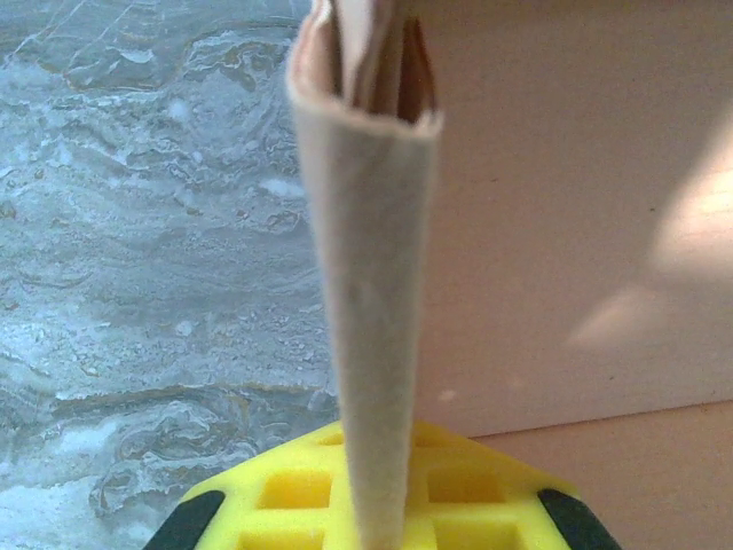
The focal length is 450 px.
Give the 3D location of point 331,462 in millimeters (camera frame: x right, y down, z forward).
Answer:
(-7, 30, 72)

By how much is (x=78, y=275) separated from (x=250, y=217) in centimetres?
12.1

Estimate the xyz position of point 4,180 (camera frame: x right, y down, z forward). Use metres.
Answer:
(-0.272, -0.070, 0.328)

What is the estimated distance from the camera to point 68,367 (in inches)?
11.01

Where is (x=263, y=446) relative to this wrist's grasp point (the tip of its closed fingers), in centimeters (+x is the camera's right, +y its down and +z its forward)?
(-6.4, 6.3, 16.6)

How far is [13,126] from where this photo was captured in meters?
0.344

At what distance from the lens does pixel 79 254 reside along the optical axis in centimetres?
30.5

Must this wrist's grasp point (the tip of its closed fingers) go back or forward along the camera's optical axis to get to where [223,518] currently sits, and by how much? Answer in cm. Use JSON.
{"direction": "back", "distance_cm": 3.6}

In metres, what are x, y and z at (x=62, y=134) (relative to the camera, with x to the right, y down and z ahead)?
(-0.236, -0.108, 0.339)

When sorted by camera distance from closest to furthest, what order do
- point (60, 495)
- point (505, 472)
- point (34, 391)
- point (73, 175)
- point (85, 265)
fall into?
point (505, 472) < point (60, 495) < point (34, 391) < point (85, 265) < point (73, 175)

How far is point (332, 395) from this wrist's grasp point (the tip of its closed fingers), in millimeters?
178

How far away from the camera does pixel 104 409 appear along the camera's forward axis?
270 mm

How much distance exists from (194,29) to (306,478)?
1.321 feet

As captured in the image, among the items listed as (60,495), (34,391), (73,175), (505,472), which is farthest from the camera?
(73,175)

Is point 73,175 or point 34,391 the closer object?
point 34,391

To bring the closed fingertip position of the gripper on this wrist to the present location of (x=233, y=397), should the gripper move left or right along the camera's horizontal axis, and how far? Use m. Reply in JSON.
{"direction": "left", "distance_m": 0.085}

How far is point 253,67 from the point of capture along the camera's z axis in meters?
0.351

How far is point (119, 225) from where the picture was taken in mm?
311

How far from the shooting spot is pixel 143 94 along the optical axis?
1.141ft

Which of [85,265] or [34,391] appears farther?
[85,265]

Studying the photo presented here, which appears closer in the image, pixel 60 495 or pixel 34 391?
pixel 60 495

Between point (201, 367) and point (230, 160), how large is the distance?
147 millimetres

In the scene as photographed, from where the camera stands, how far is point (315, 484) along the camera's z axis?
0.071 metres

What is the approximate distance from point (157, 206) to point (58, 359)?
116mm

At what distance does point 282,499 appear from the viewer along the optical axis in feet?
0.236

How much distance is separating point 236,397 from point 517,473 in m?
0.231

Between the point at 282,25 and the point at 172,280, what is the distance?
22.5 centimetres
